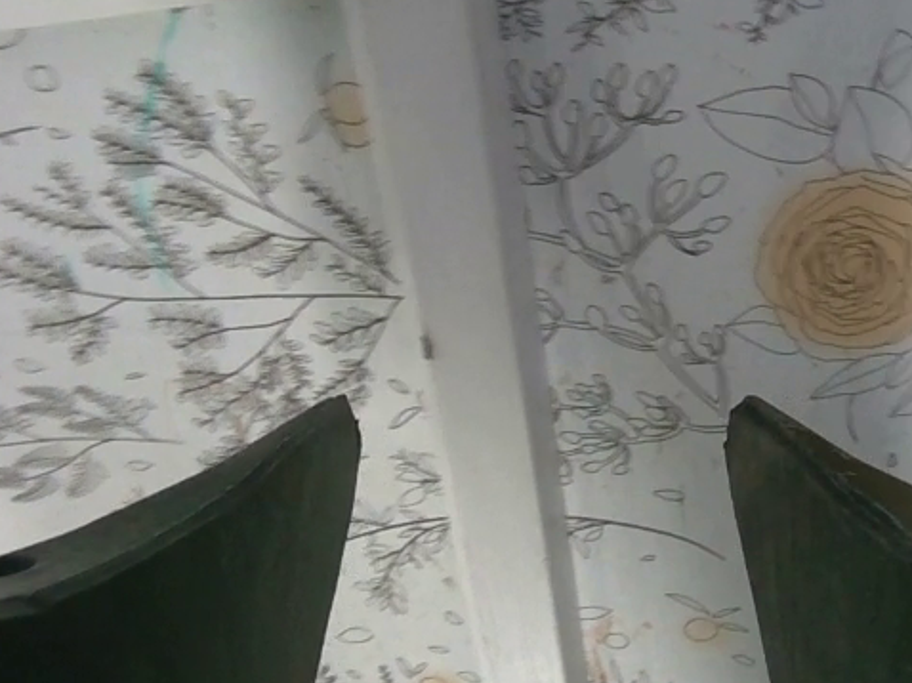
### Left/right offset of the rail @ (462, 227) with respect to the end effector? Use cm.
left 1.5

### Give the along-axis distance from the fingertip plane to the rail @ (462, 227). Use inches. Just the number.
1.4

